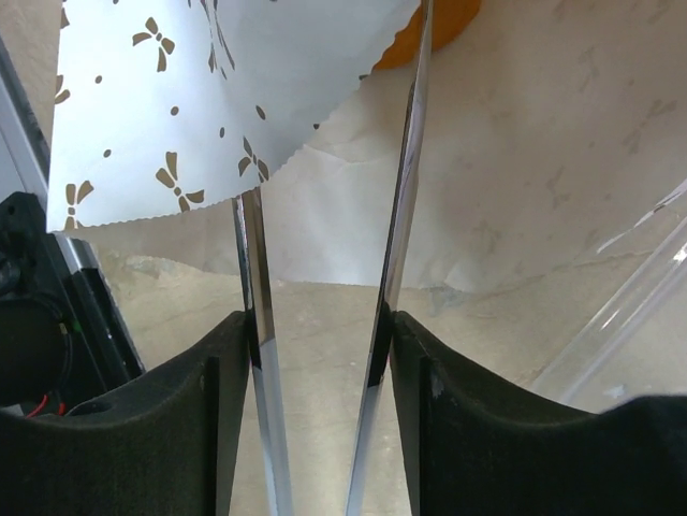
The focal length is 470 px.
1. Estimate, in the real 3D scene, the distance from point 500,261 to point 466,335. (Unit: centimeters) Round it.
4 centimeters.
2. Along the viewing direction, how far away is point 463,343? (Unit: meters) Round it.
0.22 meters.
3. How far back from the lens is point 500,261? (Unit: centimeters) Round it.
22 centimeters.
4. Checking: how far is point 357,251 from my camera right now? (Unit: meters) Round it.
0.24 meters.
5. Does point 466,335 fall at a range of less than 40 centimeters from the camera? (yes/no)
Yes.
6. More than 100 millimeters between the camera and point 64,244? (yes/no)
Yes.
